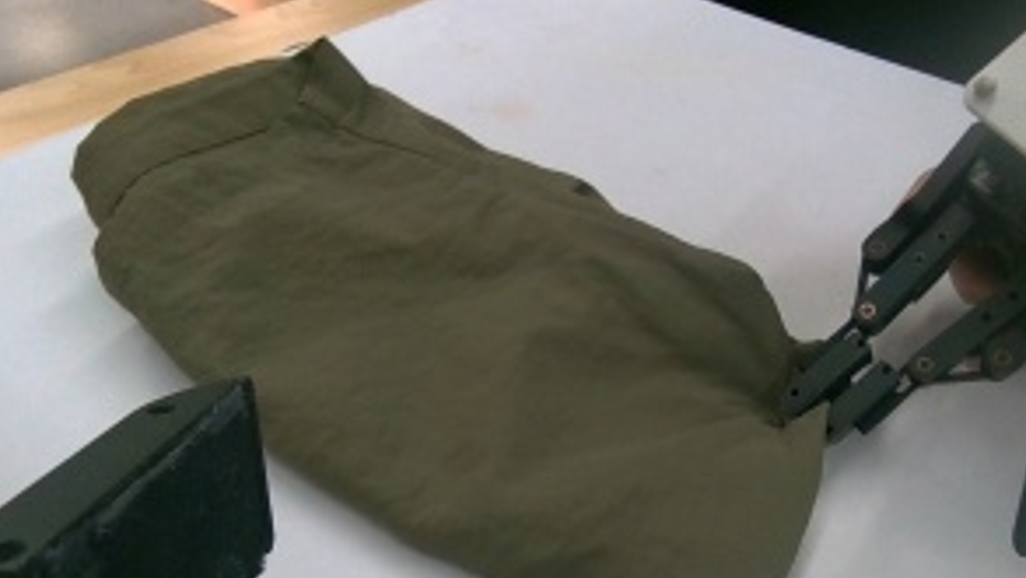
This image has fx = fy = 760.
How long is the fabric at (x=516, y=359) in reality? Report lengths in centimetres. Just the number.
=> 27.9
